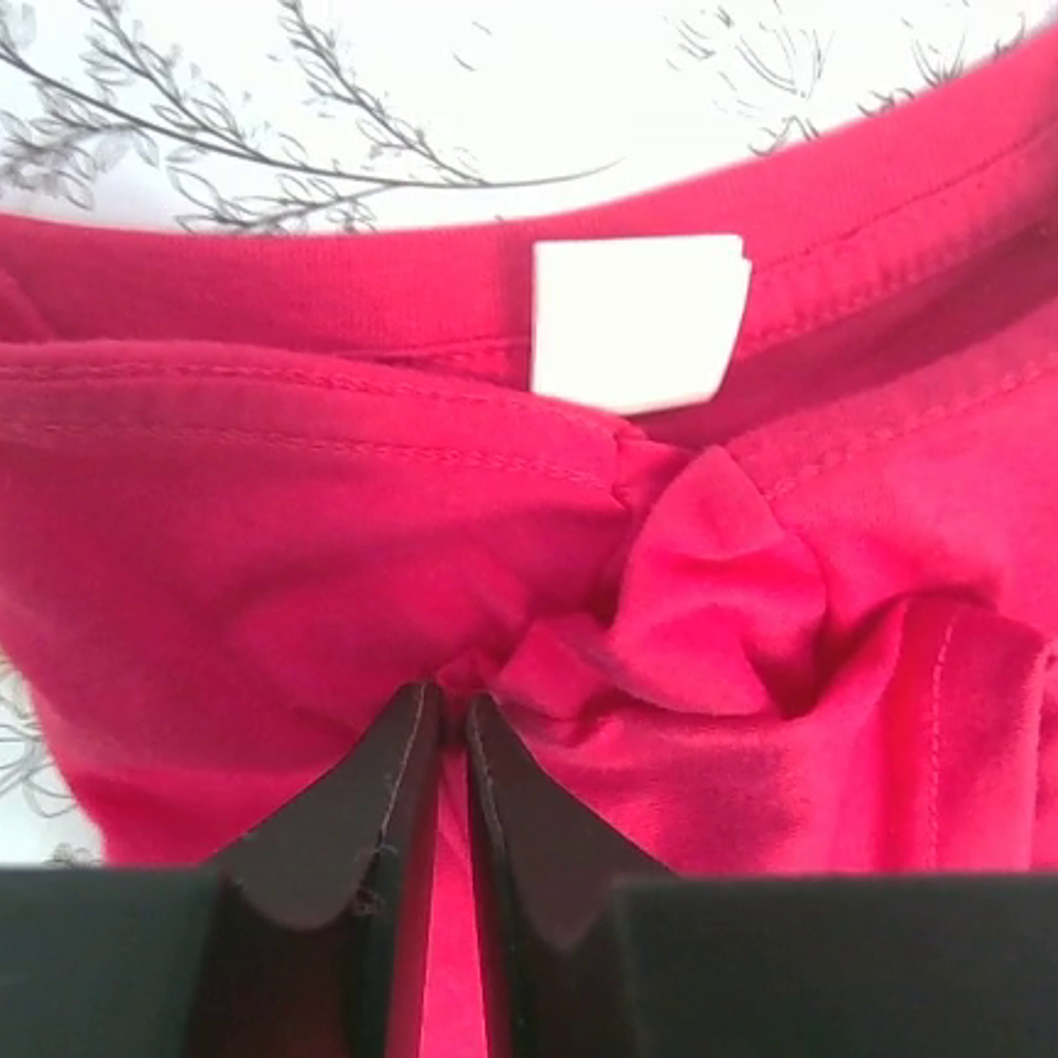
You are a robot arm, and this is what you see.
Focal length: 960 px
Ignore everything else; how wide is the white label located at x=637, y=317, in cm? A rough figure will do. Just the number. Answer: 3
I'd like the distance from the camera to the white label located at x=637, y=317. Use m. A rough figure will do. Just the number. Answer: 0.13
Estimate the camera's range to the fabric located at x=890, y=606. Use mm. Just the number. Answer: 138
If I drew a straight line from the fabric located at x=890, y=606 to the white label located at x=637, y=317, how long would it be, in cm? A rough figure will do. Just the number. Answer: 6
